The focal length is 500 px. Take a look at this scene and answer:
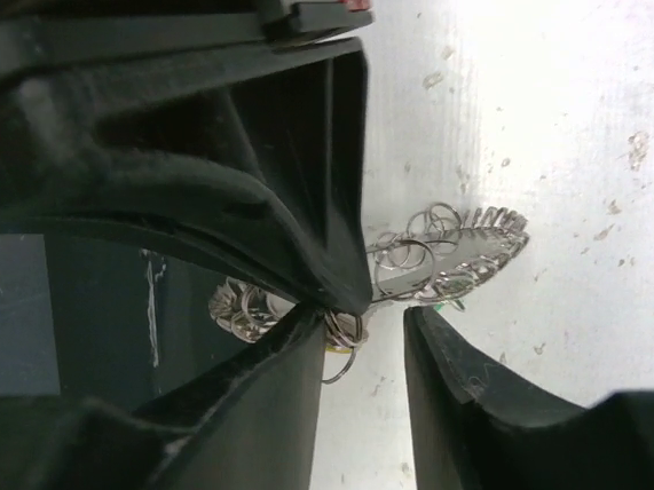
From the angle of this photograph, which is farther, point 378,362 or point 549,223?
point 378,362

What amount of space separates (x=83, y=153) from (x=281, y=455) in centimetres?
6.9

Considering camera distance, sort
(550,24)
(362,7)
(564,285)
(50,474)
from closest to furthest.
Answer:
(50,474), (362,7), (550,24), (564,285)

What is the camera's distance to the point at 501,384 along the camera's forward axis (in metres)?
0.08

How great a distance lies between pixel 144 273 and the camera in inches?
12.93

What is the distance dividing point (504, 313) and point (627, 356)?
0.262ft

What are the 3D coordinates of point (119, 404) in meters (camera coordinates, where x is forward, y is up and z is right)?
(0.346, -0.108, -0.139)

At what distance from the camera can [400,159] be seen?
29.0 centimetres

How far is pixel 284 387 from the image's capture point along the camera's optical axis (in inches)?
3.98

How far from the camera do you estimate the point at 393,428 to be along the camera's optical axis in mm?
319

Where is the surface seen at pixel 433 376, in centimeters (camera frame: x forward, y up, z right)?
(10.7, -2.9, 2.4)

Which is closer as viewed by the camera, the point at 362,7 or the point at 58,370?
the point at 362,7

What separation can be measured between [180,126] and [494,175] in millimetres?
237

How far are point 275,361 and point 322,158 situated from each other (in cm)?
5.1

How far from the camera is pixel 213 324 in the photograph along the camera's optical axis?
12.88 inches

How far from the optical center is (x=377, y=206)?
29.7cm

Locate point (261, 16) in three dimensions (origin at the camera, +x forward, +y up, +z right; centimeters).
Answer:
(8.7, 3.9, -1.1)

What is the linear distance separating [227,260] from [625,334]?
0.877 ft

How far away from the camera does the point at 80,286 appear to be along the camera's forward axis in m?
0.34

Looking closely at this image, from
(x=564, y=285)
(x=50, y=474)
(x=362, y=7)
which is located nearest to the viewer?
(x=50, y=474)

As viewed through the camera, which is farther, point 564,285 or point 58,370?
point 58,370

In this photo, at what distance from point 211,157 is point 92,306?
0.29m

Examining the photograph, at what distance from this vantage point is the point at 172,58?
0.215 ft
